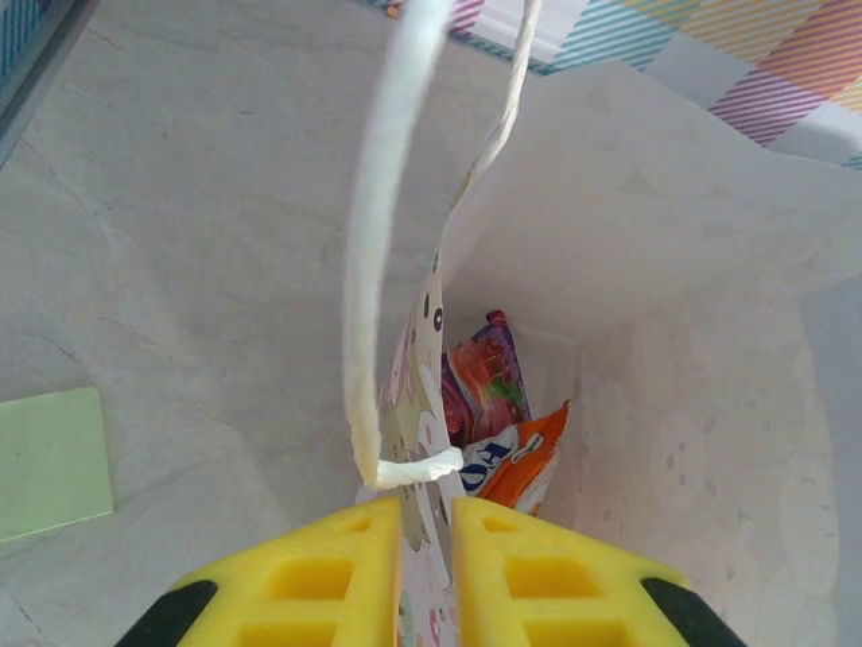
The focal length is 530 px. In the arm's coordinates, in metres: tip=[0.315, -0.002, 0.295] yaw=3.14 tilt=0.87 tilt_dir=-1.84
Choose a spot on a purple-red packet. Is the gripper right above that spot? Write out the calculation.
Purple-red packet: at (488, 382)
Spot straight below the gripper: (298, 529)
Gap right in the image ≈ 0.105 m
Gap up in the image ≈ 0.086 m
Image right, in the arm's axes = (cos(yaw), sin(yaw)) = (cos(3.14), sin(3.14)) = (-1.000, 0.002)
Image up, in the arm's axes = (-sin(yaw), cos(yaw)) = (-0.002, -1.000)
Move = gap right × image right + gap up × image up = 0.105 × (-1.000, 0.002) + 0.086 × (-0.002, -1.000) = (-0.105, -0.086) m
Target = tip + move = (0.315, -0.002) + (-0.105, -0.086) = (0.210, -0.088) m
Length of the move = √((-0.105)² + (-0.086)²) = 0.136 m
Lined up (within 0.02 m)? 0.136 ≥ 0.02, so no
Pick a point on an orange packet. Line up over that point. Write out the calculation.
Orange packet: at (524, 463)
Spot straight below the gripper: (298, 529)
Gap right in the image ≈ 0.107 m
Gap up in the image ≈ 0.032 m
Image right, in the arm's axes = (cos(yaw), sin(yaw)) = (cos(3.14), sin(3.14)) = (-1.000, 0.002)
Image up, in the arm's axes = (-sin(yaw), cos(yaw)) = (-0.002, -1.000)
Move = gap right × image right + gap up × image up = 0.107 × (-1.000, 0.002) + 0.032 × (-0.002, -1.000) = (-0.107, -0.032) m
Target = tip + move = (0.315, -0.002) + (-0.107, -0.032) = (0.208, -0.034) m
Length of the move = √((-0.107)² + (-0.032)²) = 0.112 m
Lined up before moving (within 0.02 m)? 0.112 ≥ 0.02, so no
